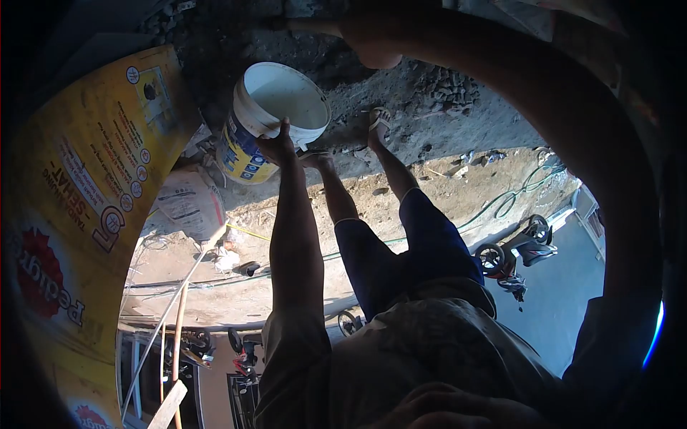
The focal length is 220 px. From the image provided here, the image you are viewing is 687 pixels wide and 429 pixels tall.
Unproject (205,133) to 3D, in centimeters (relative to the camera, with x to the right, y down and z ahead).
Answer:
(-59.2, -33.4, 79.5)

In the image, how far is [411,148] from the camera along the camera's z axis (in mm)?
1161

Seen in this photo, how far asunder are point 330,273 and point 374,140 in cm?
179.8

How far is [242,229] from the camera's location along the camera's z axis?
150.5 centimetres

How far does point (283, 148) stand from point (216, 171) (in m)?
0.74

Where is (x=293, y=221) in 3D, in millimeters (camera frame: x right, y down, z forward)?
(-81, 20, 382)

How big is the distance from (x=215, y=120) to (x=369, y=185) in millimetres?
1037

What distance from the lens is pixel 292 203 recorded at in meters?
0.40

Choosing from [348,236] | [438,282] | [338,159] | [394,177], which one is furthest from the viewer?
[338,159]

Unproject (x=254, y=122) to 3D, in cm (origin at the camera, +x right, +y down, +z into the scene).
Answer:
(-22.4, -22.9, 51.5)

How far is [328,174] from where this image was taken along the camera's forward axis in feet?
3.10

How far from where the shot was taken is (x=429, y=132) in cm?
106.9

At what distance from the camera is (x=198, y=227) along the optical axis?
1.06 metres

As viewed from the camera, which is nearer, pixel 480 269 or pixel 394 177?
pixel 480 269

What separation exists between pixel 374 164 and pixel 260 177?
0.68 meters

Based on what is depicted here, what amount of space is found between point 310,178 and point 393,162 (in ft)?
1.69

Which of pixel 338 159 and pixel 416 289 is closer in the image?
pixel 416 289

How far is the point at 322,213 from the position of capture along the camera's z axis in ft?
5.43

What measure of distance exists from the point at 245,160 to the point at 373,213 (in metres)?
1.22

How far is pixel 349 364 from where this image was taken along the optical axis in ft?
0.66

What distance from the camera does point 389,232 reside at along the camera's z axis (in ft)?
6.40

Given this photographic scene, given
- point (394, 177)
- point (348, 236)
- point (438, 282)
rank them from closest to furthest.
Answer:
point (438, 282) → point (348, 236) → point (394, 177)

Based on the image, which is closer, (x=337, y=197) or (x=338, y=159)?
(x=337, y=197)
